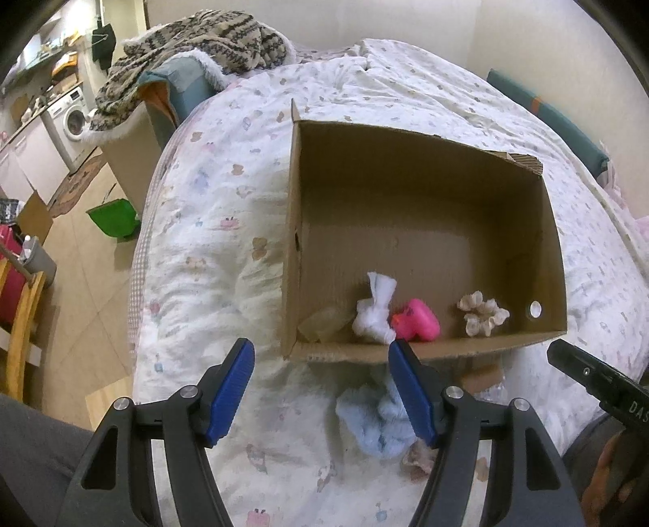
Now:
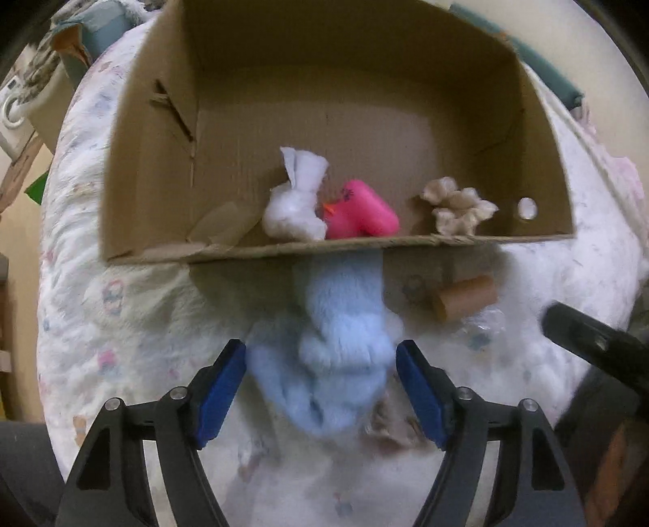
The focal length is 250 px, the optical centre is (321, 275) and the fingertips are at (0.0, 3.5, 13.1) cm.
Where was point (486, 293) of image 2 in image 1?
[495, 376]
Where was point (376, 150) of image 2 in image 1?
[429, 269]
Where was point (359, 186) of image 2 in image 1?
[417, 305]
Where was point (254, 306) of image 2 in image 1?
[343, 379]
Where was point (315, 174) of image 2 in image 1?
[388, 292]
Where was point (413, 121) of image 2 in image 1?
[457, 240]
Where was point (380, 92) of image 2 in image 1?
[434, 216]
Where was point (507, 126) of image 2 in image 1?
[528, 241]
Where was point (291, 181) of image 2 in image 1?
[374, 298]
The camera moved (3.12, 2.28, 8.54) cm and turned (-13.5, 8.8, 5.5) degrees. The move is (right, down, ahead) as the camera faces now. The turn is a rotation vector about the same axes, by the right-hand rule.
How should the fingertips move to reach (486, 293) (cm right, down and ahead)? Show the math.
In image 1: (495, 376)
Lens distortion: too large to triangulate
Estimated depth: about 14.2 cm
Right of the camera: about 11.2 cm
Down from the camera: about 1.2 cm
From the fingertips = (right, down, depth) - fingertips = (11.2, 1.2, 14.2) - (0.0, 3.5, 13.1) = (11.2, -2.3, 1.1) cm
If I closed now, would that point be between the fingertips? no
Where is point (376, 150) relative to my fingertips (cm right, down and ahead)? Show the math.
In image 1: (429, 269)
Lens distortion: too large to triangulate
Estimated depth: about 17.9 cm
Right of the camera: about 4.4 cm
Down from the camera: about -10.1 cm
From the fingertips = (right, down, depth) - fingertips = (4.4, -10.1, 17.9) - (0.0, 3.5, 13.1) = (4.4, -13.6, 4.8) cm
If I closed now, would that point be between the fingertips? no
